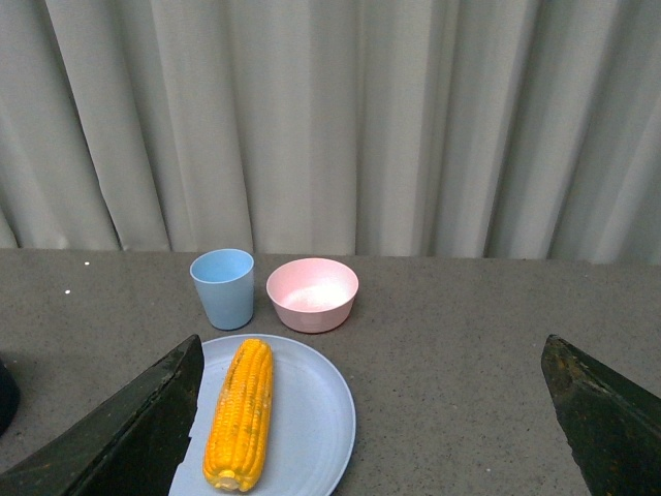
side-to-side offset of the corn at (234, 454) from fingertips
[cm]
Left 8.4 cm
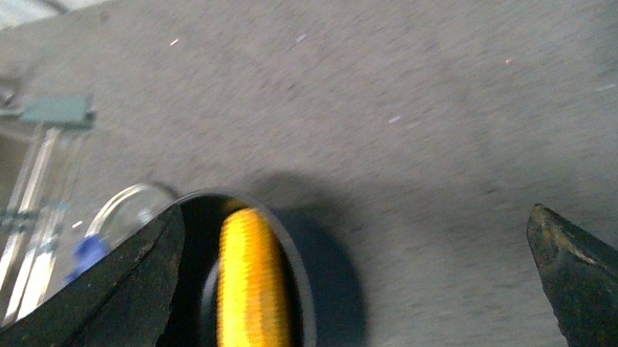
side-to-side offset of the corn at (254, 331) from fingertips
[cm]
Left 4.4 cm
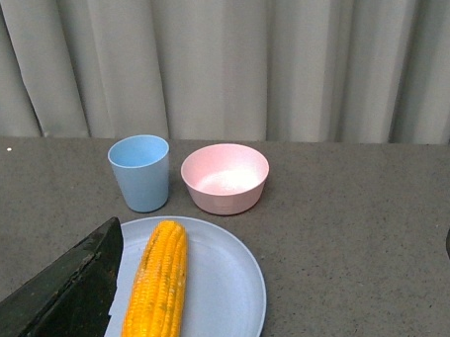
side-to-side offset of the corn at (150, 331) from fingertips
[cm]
Left 8.6 cm
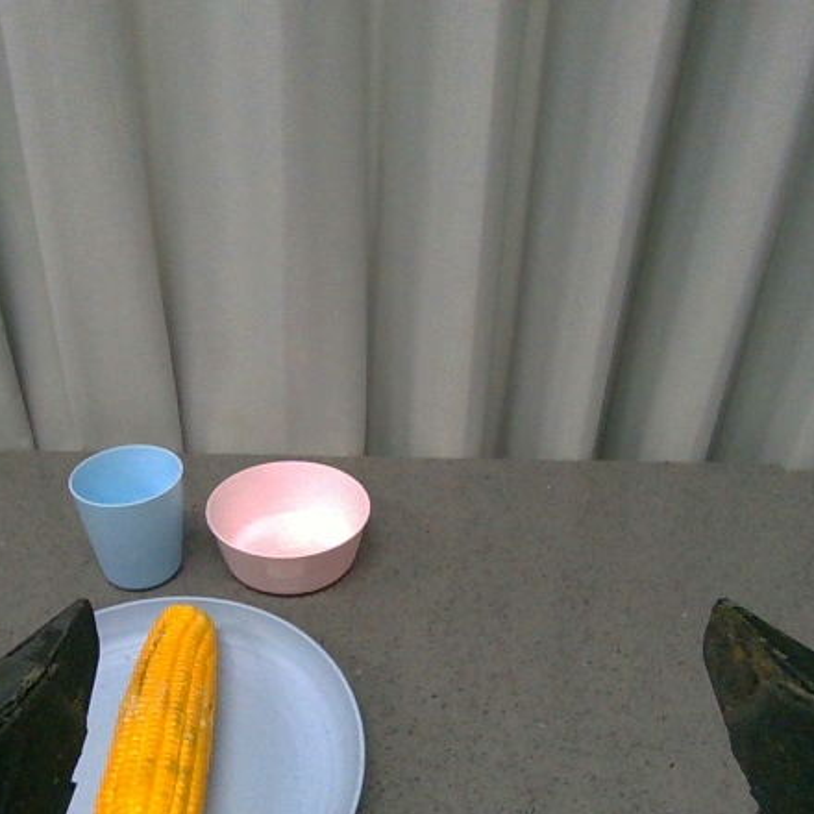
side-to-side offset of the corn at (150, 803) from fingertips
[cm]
Left 8.7 cm
